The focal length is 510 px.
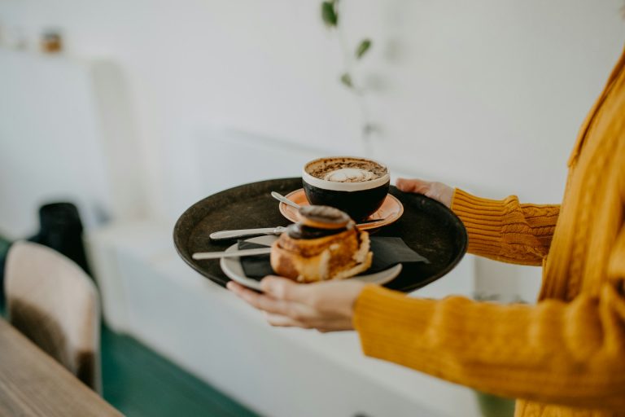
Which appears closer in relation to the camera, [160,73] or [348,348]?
[348,348]

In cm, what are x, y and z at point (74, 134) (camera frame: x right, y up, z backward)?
(-111, 34, -238)

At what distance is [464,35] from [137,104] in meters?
1.51

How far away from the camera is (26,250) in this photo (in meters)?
1.29

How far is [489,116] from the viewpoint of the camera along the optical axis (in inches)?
50.0

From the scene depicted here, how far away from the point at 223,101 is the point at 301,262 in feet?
4.53

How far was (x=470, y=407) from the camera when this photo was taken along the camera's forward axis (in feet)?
4.31

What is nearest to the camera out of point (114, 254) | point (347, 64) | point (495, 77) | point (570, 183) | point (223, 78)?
point (570, 183)

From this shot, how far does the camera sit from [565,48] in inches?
43.6

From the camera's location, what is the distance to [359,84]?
4.90ft

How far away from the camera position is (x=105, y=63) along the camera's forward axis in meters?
2.20

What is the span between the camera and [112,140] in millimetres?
2299

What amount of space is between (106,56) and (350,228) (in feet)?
6.52

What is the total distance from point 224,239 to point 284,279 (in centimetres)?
20

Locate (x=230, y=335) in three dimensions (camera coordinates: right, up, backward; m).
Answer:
(-0.29, -0.45, -1.82)

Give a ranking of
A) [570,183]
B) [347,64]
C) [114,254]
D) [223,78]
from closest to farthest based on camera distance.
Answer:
[570,183], [347,64], [223,78], [114,254]

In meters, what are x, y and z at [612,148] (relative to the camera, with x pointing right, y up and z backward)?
(0.32, 0.06, -0.55)

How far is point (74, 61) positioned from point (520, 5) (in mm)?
1846

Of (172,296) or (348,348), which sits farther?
(172,296)

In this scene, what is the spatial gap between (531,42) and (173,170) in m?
1.53

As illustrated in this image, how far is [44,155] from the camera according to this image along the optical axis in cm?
266

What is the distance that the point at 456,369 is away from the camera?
53cm

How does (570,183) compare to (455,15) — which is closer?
(570,183)
